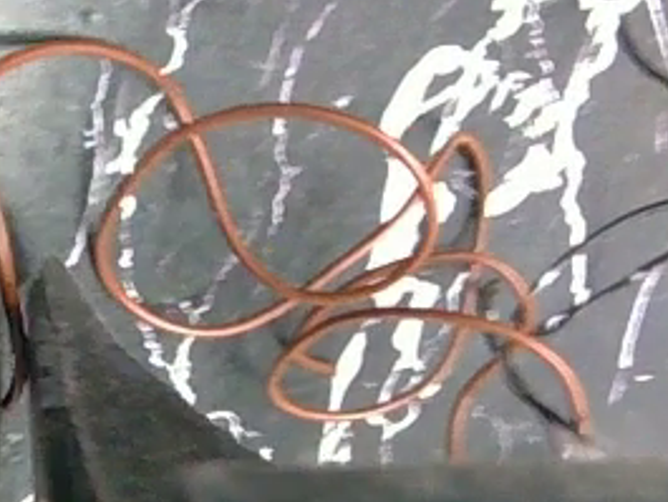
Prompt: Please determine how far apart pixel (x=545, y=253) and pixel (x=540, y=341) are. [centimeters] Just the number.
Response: 2.2

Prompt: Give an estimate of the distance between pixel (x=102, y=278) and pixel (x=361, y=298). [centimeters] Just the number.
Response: 5.7

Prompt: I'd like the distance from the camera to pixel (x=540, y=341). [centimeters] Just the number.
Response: 25.0

